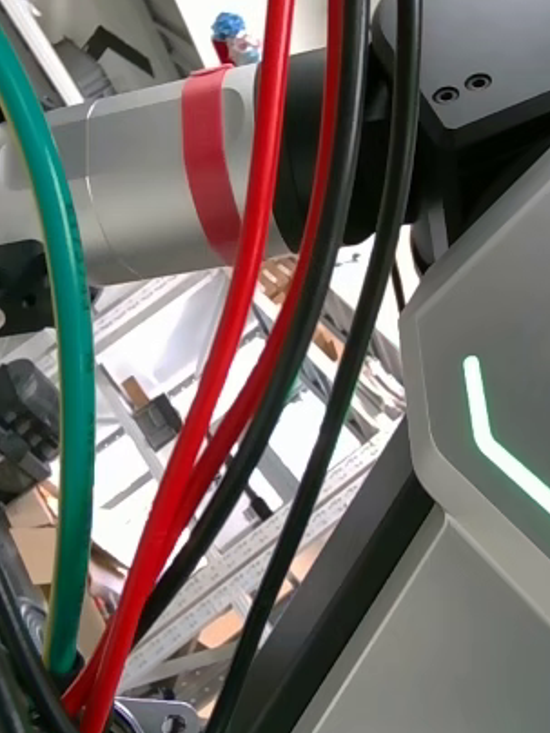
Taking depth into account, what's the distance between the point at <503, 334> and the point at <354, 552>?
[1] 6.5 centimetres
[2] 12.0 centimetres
1
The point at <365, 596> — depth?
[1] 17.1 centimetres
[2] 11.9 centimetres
1
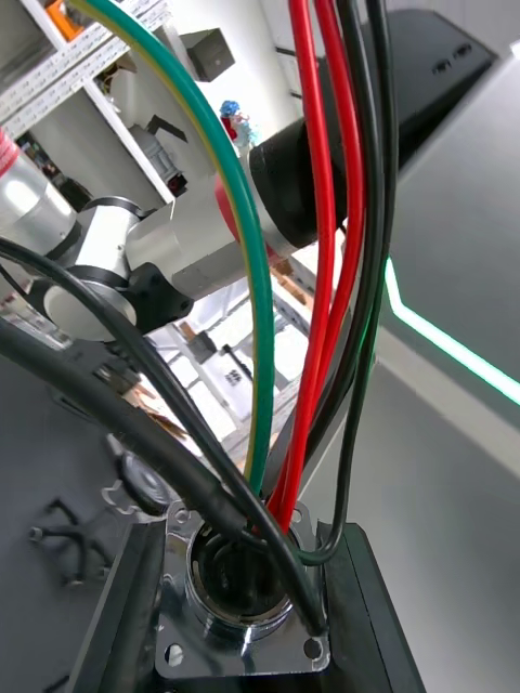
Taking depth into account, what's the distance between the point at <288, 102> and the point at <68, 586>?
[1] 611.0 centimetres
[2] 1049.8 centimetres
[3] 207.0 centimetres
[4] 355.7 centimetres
4
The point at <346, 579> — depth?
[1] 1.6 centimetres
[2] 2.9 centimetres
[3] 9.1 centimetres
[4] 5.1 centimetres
3
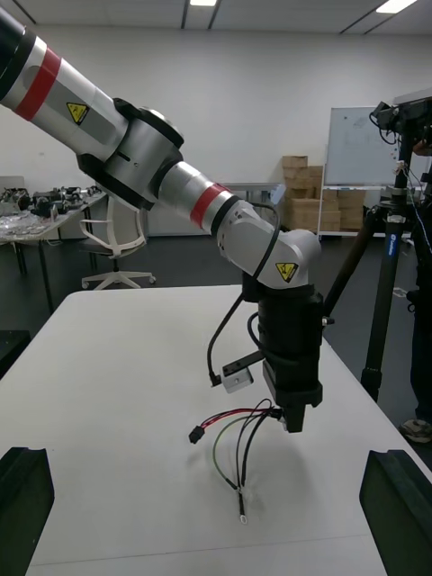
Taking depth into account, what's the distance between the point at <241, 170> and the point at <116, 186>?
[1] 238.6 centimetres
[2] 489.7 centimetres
2
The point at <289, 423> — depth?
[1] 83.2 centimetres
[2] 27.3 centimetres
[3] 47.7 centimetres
3
